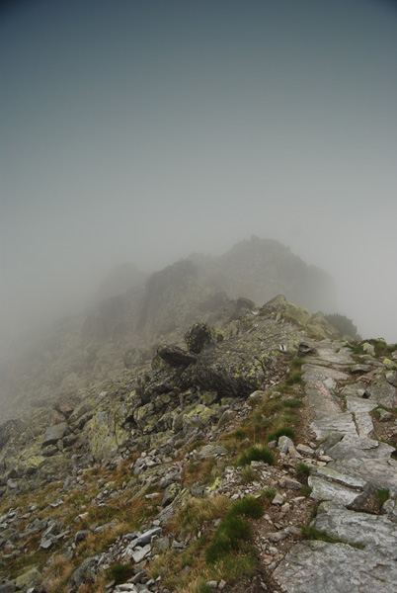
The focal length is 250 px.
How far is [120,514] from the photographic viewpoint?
10.4 meters

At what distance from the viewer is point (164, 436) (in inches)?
663

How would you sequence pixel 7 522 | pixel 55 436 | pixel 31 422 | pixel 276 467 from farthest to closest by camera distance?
pixel 31 422
pixel 55 436
pixel 7 522
pixel 276 467

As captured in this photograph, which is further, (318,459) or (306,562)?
(318,459)

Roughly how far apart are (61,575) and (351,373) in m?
17.2

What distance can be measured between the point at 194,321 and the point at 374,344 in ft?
182

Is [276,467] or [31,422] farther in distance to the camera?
[31,422]

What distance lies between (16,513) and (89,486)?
163 inches

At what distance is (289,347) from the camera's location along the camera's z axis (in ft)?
66.7

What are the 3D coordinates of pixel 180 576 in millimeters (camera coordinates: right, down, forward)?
(-405, 6205, 5629)

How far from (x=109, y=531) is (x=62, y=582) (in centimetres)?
177

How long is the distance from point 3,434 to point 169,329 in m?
51.9

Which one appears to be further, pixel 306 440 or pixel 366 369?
pixel 366 369

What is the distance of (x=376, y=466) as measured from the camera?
8148 mm

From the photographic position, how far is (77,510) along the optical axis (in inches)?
486

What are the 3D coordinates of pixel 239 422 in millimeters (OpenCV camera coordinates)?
(2251, 6917, 13953)

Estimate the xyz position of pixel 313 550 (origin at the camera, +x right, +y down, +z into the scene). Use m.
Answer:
(2.49, 5.49, 5.50)

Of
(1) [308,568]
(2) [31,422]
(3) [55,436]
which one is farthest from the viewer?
(2) [31,422]

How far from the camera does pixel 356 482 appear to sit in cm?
745

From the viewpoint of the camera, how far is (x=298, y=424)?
1149 centimetres

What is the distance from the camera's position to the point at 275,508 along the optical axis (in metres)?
6.79

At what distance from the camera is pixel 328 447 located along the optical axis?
9.76m

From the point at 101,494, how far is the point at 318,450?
11187mm
